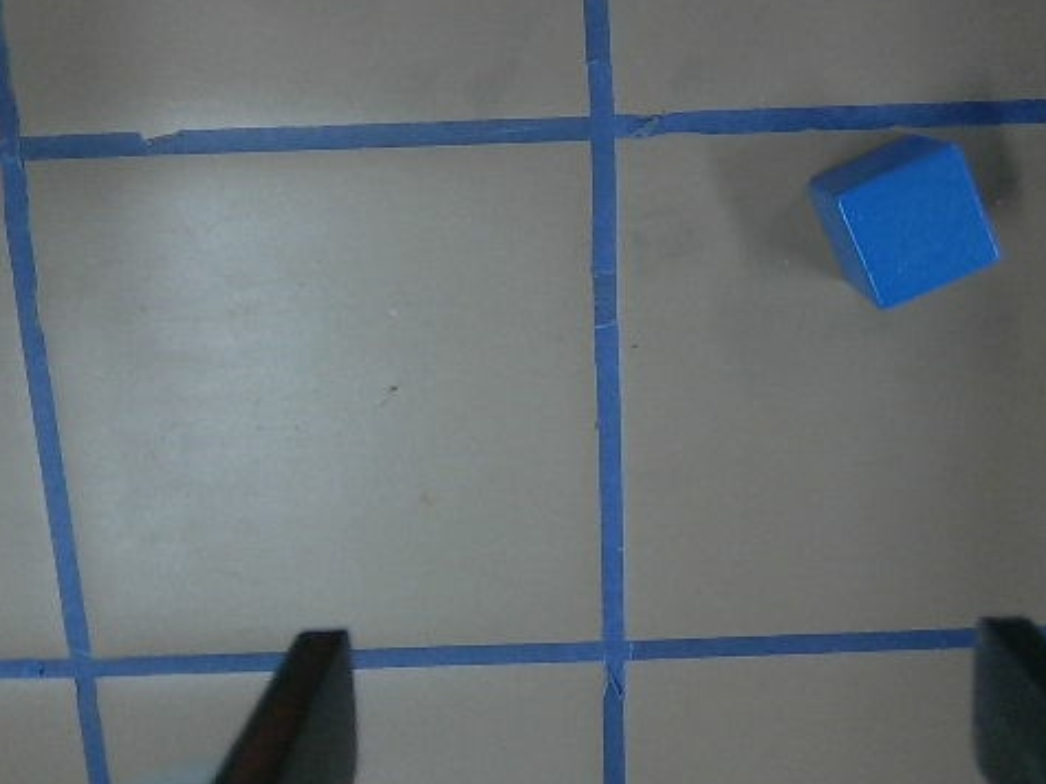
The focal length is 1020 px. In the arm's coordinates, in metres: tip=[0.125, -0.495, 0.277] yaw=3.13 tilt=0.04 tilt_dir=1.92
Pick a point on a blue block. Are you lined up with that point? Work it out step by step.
Blue block: pixel (901, 210)
Going straight down, the gripper lands at: (606, 326)
Offset right in the picture ≈ 0.108 m
Offset up in the picture ≈ 0.051 m
Picture right, in the arm's axes = (cos(yaw), sin(yaw)) = (cos(3.13), sin(3.13)) = (-1.000, 0.012)
Picture up, in the arm's axes = (-sin(yaw), cos(yaw)) = (-0.012, -1.000)
Move = offset right · picture right + offset up · picture up = 0.108 · (-1.000, 0.012) + 0.051 · (-0.012, -1.000) = (-0.109, -0.050) m
New position = tip + move = (0.125, -0.495) + (-0.109, -0.050) = (0.016, -0.545) m
Distance to move = √((-0.109)² + (-0.050)²) = 0.120 m
Lined up (within 0.02 m)? 0.120 ≥ 0.02, so no
